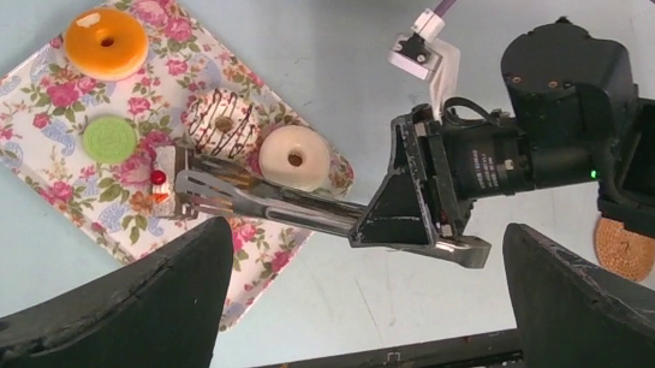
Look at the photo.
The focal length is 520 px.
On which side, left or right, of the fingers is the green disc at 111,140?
left

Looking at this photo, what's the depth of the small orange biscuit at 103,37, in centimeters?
46.4cm

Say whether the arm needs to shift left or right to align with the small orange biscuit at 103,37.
left

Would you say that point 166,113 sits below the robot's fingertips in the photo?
no

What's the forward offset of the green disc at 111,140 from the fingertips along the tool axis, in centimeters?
24.2cm

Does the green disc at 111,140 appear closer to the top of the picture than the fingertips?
yes

